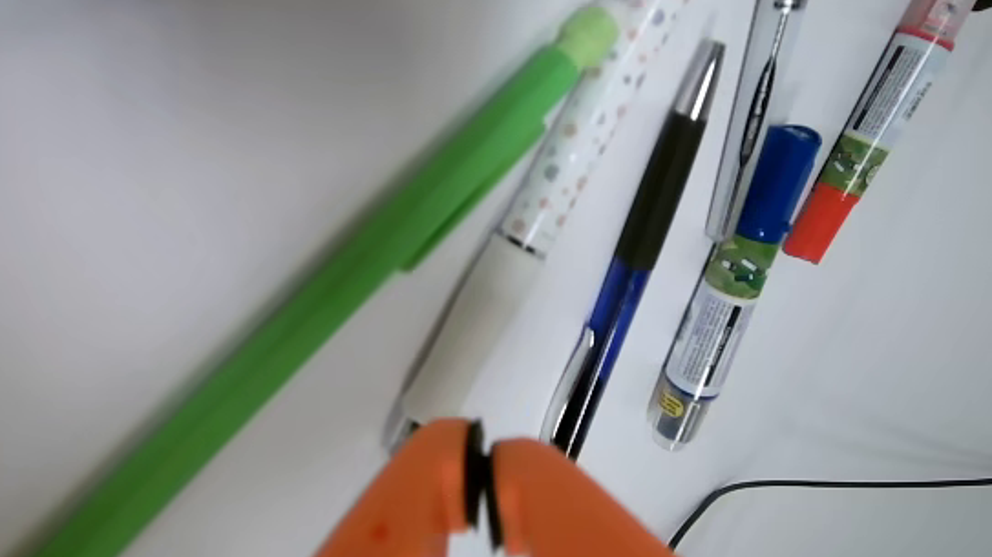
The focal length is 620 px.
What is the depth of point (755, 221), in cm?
20.2
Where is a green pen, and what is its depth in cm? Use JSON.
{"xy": [422, 210], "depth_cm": 9.3}
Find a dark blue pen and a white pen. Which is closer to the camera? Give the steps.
Dark blue pen: pixel (662, 187), depth ≈ 15.0 cm
White pen: pixel (496, 289), depth ≈ 11.6 cm
Depths: 11.6 < 15.0
Answer: white pen
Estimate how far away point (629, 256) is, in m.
0.16
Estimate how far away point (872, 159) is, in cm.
26.2
